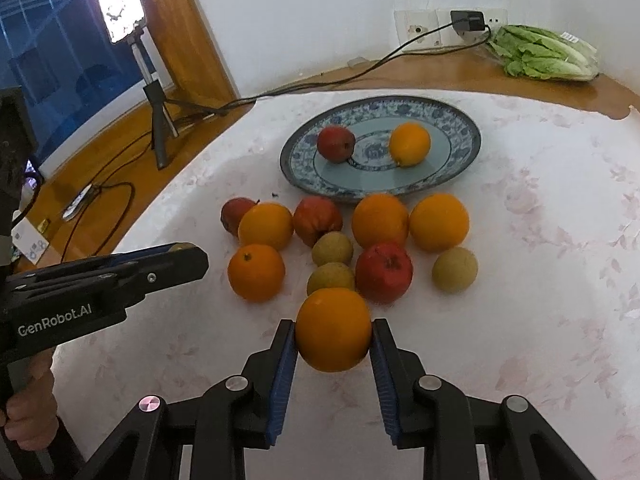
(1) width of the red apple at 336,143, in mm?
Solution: roughly 32 mm
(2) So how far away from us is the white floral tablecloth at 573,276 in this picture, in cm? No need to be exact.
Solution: It's about 13 cm away.
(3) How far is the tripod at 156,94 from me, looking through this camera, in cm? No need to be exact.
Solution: Depth: 37 cm.
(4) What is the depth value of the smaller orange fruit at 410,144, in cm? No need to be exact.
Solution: I'd estimate 20 cm.
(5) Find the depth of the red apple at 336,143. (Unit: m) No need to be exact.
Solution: Around 0.23 m.
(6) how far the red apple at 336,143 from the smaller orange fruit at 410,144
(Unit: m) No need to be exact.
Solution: I'd say 0.06 m.
